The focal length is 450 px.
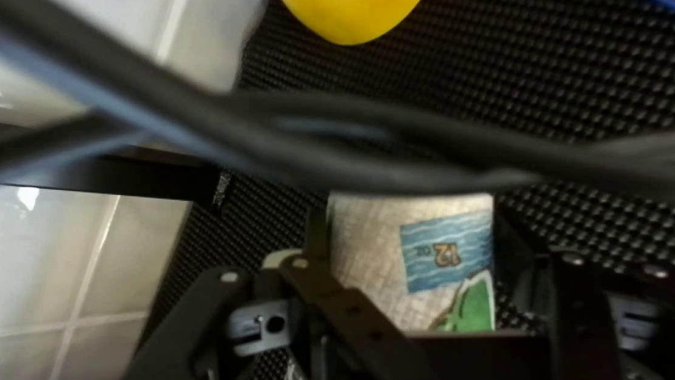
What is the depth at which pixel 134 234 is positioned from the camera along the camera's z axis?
31.6cm

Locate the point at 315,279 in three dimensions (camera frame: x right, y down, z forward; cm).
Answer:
(-0.6, 2.3, 11.5)

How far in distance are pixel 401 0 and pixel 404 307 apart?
150 millimetres

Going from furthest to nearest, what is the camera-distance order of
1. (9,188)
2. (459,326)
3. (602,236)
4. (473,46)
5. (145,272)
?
(145,272) → (9,188) → (473,46) → (602,236) → (459,326)

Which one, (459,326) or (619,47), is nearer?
(459,326)

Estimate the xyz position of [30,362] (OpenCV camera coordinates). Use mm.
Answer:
(-220, 123, 318)

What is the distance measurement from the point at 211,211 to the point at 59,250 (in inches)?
3.90

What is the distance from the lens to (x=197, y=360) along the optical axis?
0.287 feet

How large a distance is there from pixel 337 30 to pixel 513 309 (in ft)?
0.51

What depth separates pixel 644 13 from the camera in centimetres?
16.1

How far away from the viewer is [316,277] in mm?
116

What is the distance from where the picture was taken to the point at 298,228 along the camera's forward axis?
258 mm

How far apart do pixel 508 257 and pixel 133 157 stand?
0.738 feet

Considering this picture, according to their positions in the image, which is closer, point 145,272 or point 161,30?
point 161,30

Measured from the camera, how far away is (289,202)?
0.26m

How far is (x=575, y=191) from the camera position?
17.1 centimetres

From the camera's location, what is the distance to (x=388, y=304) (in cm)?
14.5

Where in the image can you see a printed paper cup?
[387,246]
